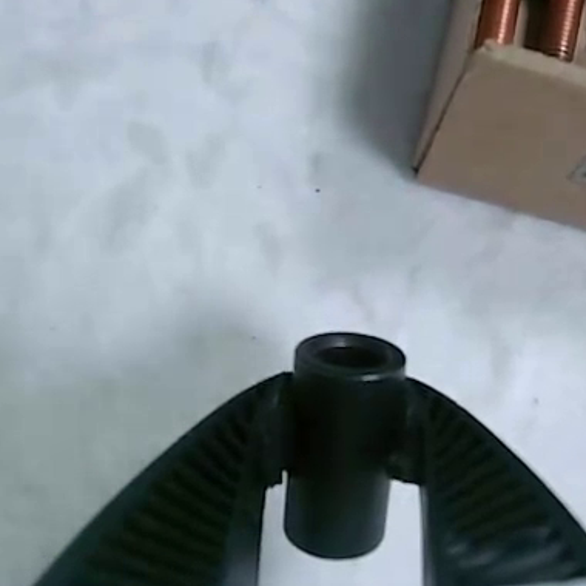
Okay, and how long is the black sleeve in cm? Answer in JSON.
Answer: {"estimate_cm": 4.1}
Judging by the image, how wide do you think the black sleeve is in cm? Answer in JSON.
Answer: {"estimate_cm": 1.9}
